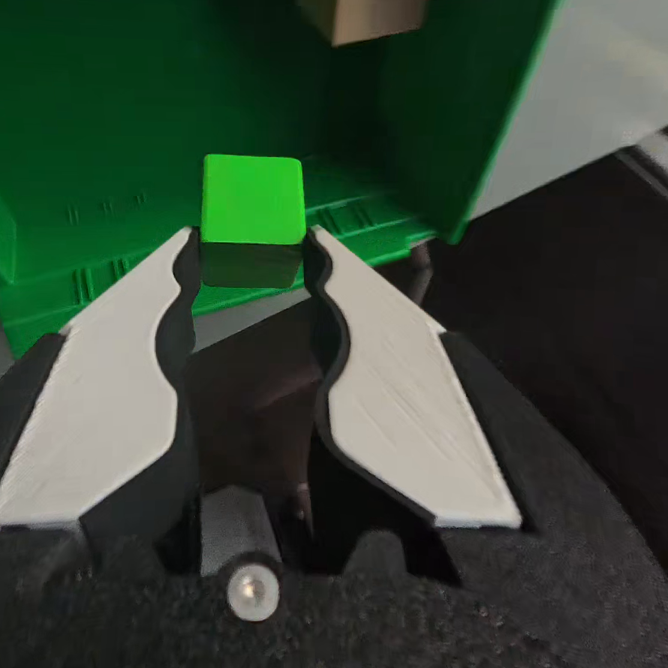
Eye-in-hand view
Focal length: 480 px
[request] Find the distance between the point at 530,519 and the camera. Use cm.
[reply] Estimated at 7.1 cm.
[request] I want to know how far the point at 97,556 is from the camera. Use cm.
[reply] 6.5 cm or so.
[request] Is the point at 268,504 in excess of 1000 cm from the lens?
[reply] No.
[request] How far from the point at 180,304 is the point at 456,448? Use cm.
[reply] It's about 5.8 cm.
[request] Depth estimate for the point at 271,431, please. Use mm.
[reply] 3663 mm, roughly.
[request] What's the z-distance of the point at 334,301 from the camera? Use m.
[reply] 0.104 m or so.
